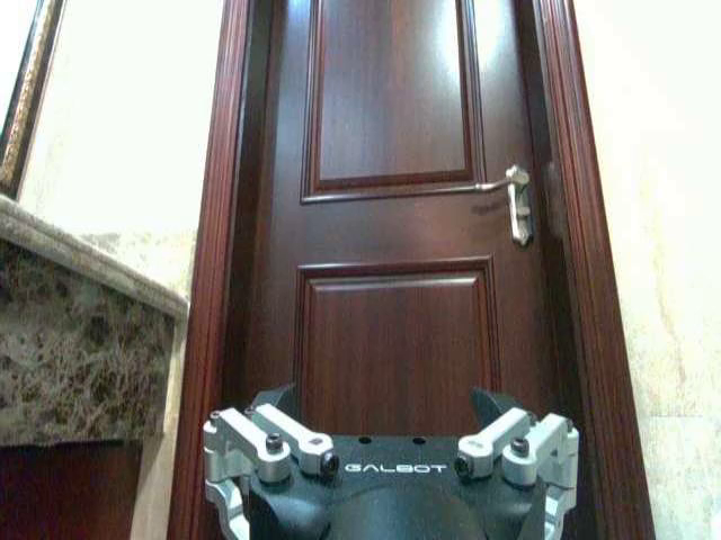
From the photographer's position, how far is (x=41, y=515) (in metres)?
0.51

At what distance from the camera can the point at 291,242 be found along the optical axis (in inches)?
36.22

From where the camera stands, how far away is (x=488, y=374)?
0.79 meters

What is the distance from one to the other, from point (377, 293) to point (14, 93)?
0.86m

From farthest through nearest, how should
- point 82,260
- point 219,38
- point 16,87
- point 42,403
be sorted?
point 219,38, point 16,87, point 82,260, point 42,403

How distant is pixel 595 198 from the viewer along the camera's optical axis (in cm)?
72.7

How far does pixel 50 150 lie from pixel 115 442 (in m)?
0.62

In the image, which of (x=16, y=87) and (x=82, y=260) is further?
(x=16, y=87)

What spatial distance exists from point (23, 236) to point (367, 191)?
65.0 cm

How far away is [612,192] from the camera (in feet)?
2.44

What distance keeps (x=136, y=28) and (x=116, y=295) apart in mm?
714

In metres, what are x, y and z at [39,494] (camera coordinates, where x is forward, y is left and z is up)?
(0.514, 0.461, -0.234)

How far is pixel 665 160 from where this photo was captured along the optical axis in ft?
2.45

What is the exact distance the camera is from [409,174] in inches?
36.24

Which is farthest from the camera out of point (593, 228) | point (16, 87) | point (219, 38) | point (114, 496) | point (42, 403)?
point (219, 38)

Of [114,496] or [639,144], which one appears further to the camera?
[639,144]

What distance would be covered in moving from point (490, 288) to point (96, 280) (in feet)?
2.45

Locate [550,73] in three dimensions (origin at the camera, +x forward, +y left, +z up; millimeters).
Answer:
(819, -411, 337)

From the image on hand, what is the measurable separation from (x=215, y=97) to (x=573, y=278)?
0.88 m

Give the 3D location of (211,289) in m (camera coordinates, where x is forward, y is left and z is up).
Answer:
(0.793, 0.337, -0.025)

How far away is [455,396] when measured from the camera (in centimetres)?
79.0

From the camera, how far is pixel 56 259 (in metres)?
0.50

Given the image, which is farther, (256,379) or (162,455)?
(256,379)
